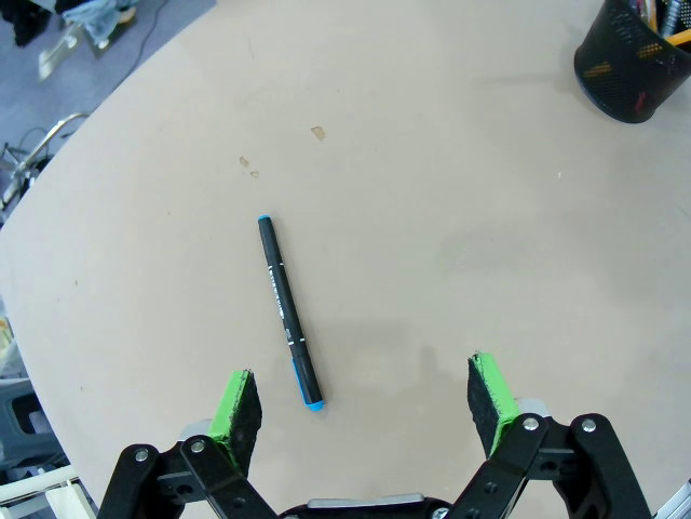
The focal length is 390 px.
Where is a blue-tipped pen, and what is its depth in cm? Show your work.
Location: (288, 311)
Opposite edges: (260, 216), (316, 409)
Size in the image = √((316 − 260)² + (409 − 216)²) = 201 px
True size ≈ 13.0 cm
Depth = focal length × true size / size in the image = 390 × 13.0 / 201 = 25.2 cm
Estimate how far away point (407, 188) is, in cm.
24.9
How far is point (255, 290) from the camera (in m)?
0.258
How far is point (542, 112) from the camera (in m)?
0.239
